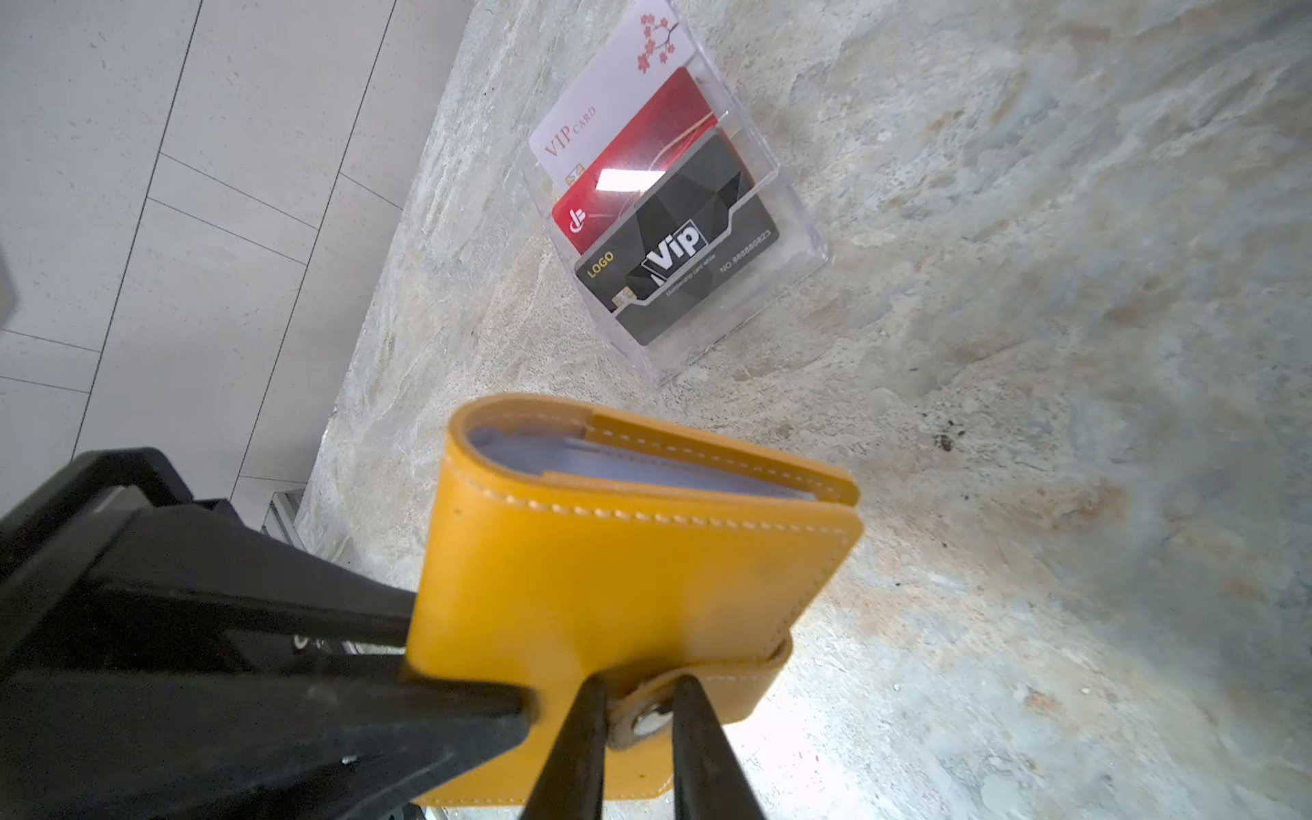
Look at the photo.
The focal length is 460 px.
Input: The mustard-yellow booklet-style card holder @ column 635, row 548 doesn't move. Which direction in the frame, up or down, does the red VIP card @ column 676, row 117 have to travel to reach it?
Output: down
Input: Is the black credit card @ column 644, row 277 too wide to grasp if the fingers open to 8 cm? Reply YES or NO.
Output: NO.
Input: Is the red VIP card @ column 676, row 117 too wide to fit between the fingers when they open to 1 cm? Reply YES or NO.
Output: YES.
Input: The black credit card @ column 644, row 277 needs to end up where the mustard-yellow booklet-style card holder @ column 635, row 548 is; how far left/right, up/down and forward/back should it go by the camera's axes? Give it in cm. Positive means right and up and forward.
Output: [-0.5, -9.2, -15.8]
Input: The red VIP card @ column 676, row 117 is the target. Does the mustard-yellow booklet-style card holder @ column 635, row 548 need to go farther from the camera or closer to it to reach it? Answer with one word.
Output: farther
